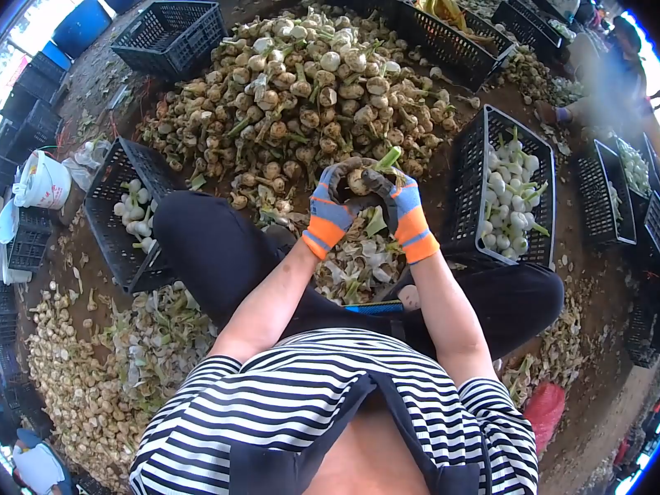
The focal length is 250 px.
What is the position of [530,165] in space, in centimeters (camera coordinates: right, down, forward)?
(63.2, -26.3, 58.2)

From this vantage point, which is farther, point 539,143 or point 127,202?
point 127,202

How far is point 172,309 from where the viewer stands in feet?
2.26

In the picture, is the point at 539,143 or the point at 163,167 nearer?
the point at 539,143

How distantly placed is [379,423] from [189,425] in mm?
164

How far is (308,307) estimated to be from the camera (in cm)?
46.7

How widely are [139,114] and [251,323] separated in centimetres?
101.8

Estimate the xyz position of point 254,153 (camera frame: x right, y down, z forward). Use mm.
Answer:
(-232, -295, 730)

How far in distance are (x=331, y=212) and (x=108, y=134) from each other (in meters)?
1.09

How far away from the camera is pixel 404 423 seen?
0.521 feet

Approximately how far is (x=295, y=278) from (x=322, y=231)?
0.08m

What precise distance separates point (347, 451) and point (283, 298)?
25.3 centimetres

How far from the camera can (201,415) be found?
0.15 meters

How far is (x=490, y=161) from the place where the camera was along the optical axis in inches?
24.47

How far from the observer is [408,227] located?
35.9 centimetres

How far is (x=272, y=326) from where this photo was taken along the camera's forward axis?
36.6cm

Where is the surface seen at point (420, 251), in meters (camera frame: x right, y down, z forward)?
(0.134, 0.006, 0.362)

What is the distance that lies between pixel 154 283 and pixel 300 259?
60.2cm

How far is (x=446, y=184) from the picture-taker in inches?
28.93

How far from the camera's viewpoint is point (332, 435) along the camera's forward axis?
14.2cm
